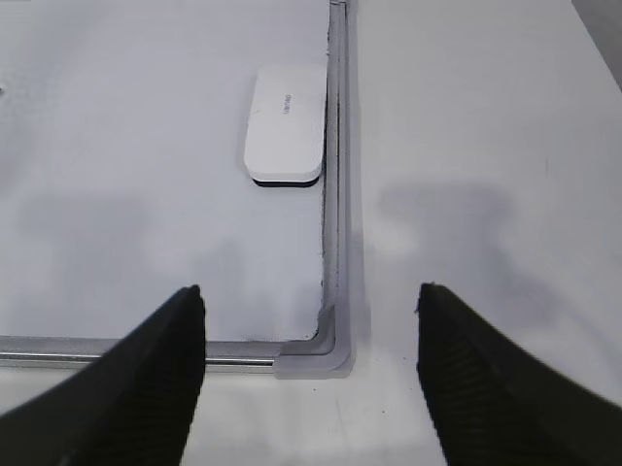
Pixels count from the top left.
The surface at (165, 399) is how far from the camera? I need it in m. 0.093m
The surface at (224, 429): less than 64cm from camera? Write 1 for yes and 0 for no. 1
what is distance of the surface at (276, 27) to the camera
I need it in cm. 51.2cm
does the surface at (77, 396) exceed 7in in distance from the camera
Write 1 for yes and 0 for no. 0
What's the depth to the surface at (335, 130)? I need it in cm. 40.8cm
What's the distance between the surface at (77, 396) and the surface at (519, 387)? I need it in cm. 6.8cm
